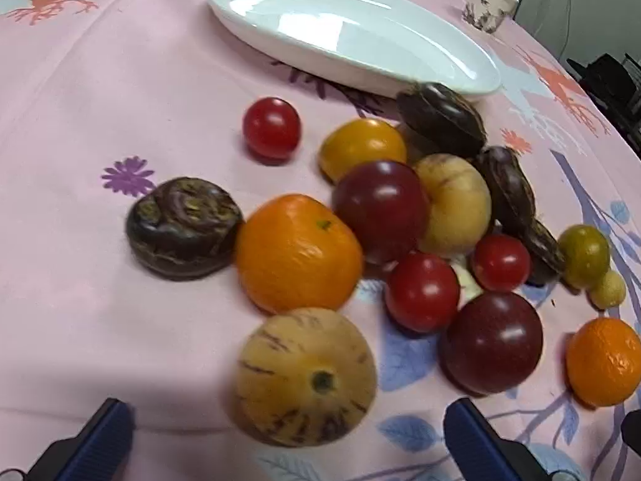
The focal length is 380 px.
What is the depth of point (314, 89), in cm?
21.7
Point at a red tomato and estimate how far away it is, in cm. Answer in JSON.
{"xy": [423, 287], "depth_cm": 13.3}
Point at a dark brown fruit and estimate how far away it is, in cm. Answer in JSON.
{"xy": [180, 228], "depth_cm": 12.6}
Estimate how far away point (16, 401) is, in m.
0.10
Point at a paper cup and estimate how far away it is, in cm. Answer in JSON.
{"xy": [489, 3], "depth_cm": 35.8}
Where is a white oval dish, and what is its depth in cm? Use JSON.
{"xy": [336, 28], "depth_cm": 27.6}
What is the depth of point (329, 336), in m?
0.10
